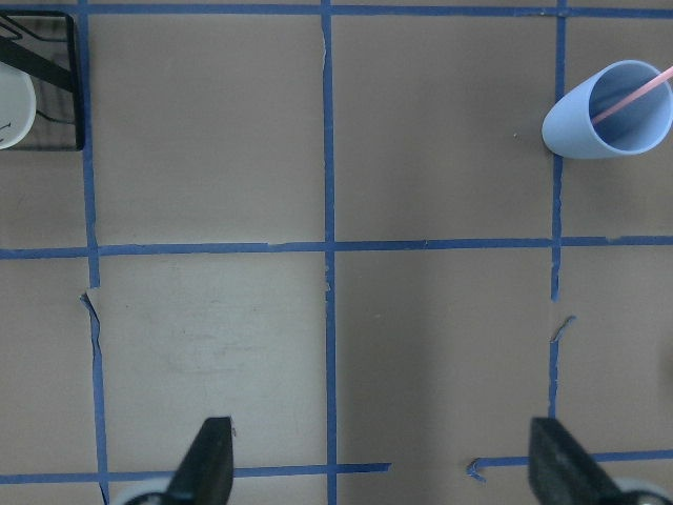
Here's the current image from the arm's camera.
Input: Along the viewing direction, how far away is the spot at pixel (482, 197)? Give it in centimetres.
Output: 51.1 cm
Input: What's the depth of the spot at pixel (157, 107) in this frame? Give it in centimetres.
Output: 48.8 cm
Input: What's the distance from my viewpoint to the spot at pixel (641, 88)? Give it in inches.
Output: 16.0 in
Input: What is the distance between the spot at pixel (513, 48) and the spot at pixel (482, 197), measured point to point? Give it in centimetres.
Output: 15.6 cm
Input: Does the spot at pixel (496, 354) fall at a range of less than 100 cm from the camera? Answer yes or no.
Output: yes
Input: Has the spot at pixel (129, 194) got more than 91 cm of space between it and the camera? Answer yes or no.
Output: no
